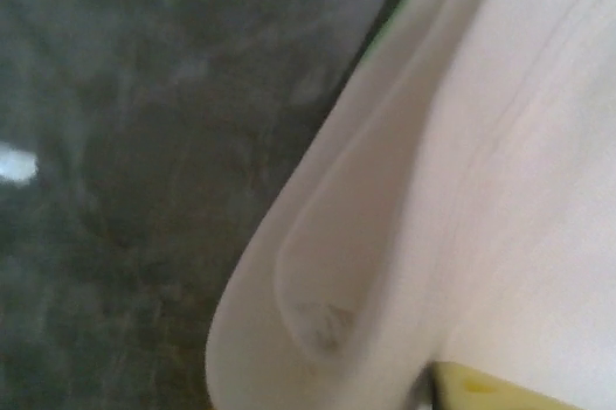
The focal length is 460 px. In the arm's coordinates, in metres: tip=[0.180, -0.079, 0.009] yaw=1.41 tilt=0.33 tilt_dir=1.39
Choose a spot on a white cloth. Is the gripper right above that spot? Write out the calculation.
White cloth: pixel (512, 205)
Spot straight below the gripper: (374, 388)
Gap right in the image ≈ 0.026 m
Gap up in the image ≈ 0.038 m
Image right, in the arm's axes = (cos(yaw), sin(yaw)) = (cos(1.41), sin(1.41)) = (0.160, 0.987)
Image up, in the arm's axes = (-sin(yaw), cos(yaw)) = (-0.987, 0.160)
Move = gap right × image right + gap up × image up = 0.026 × (0.160, 0.987) + 0.038 × (-0.987, 0.160) = (-0.033, 0.032) m
Target = tip + move = (0.180, -0.079) + (-0.033, 0.032) = (0.147, -0.047) m
Distance to move = √((-0.033)² + 0.032²) = 0.046 m
Lined up (within 0.02 m)? 0.046 ≥ 0.02, so no
